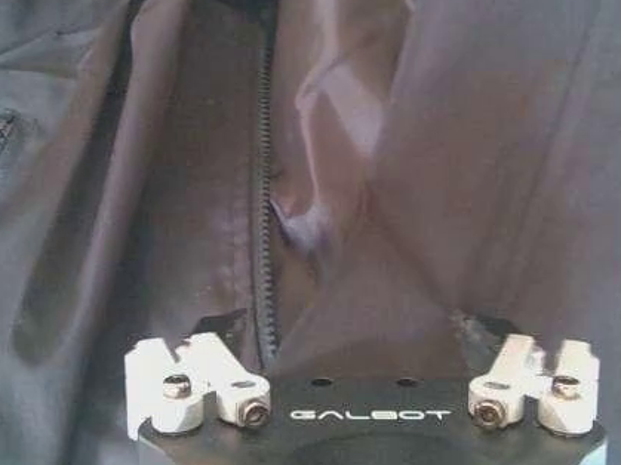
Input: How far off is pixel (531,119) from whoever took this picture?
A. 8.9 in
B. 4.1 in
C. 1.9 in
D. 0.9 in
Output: A
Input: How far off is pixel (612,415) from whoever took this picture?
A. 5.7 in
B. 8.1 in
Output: B
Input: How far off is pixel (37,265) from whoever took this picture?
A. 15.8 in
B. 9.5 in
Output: B
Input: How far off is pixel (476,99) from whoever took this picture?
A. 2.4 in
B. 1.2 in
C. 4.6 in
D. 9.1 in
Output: D
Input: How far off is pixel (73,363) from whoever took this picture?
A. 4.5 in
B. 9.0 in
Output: B
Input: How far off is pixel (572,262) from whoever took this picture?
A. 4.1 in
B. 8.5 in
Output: B
